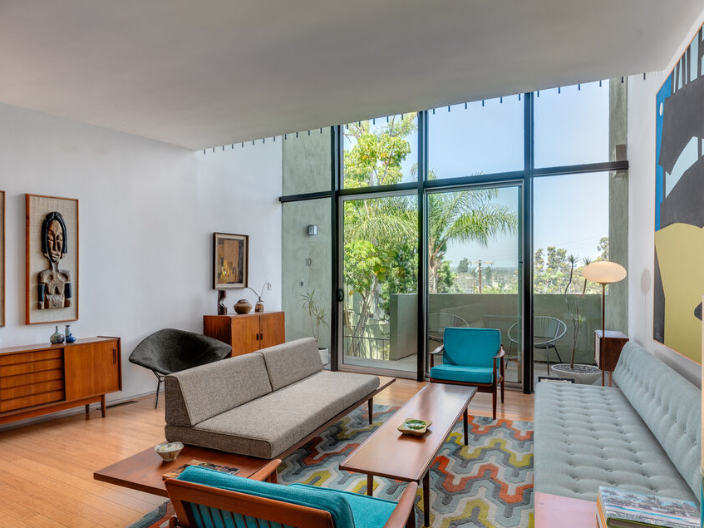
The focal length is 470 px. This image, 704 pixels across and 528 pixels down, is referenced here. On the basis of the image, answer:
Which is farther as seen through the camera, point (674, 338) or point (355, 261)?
point (355, 261)

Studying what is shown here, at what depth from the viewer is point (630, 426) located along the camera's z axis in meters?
2.89

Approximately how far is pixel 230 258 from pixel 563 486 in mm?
4970

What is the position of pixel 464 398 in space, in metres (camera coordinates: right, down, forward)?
(0.87, 1.05, 3.67)

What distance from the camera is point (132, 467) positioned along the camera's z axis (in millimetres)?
2357

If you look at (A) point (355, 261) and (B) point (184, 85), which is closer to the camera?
(B) point (184, 85)

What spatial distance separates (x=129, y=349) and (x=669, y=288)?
4971 millimetres

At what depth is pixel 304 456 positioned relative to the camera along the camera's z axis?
3391 mm

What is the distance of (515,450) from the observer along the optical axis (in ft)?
11.6

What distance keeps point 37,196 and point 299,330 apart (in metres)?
3.77

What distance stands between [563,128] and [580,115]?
21 cm

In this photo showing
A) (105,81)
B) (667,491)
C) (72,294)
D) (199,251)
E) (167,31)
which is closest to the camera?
(667,491)

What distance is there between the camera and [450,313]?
19.1 feet

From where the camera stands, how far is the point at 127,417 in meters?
4.40

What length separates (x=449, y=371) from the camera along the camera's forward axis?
4460 mm

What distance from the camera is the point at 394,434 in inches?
112

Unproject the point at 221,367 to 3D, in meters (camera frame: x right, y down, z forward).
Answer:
(-0.95, 0.75, 3.35)

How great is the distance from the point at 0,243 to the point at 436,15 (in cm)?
394

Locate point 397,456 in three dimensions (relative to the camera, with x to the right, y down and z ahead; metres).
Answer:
(0.24, 1.04, 2.52)

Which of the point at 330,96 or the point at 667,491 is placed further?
the point at 330,96

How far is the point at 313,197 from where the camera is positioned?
6.79 m

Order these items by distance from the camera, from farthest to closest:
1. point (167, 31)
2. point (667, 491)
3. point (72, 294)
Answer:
point (72, 294), point (167, 31), point (667, 491)

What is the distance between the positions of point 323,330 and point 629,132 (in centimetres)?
438
